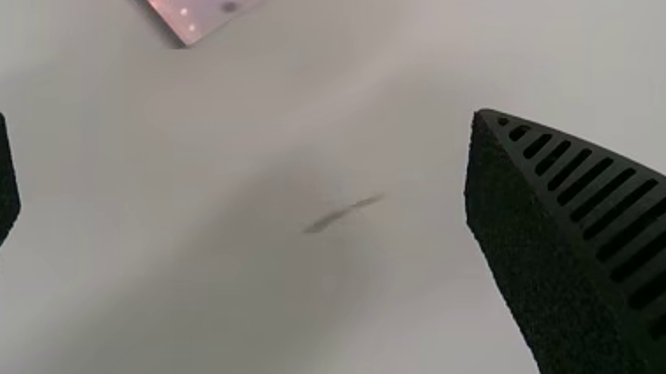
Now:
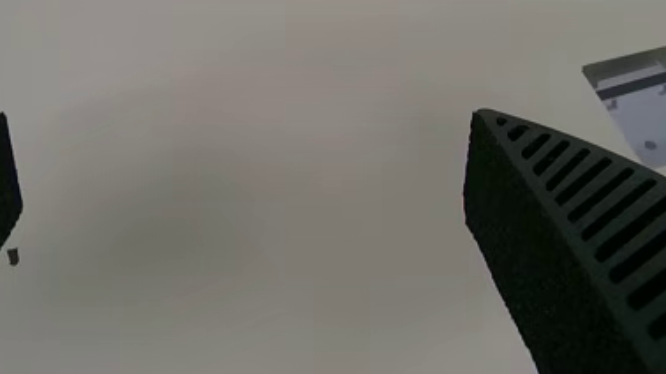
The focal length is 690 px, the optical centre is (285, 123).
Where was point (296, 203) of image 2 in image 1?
out of view
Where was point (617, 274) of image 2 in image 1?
on the gripper
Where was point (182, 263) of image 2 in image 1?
out of view
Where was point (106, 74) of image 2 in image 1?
out of view
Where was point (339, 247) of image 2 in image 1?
out of view
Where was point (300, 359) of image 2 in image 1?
out of view
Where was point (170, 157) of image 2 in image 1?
out of view
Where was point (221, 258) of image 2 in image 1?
out of view
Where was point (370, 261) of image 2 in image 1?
out of view
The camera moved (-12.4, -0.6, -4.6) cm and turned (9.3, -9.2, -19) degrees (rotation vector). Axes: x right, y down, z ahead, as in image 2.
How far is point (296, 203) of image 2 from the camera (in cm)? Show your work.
Same point in image 1: out of view, so can't triangulate
Estimated depth ≈ 25.3 cm
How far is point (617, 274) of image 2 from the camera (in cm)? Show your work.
Same point in image 1: it moves with the camera, so can't triangulate
Estimated depth ≈ 8.5 cm
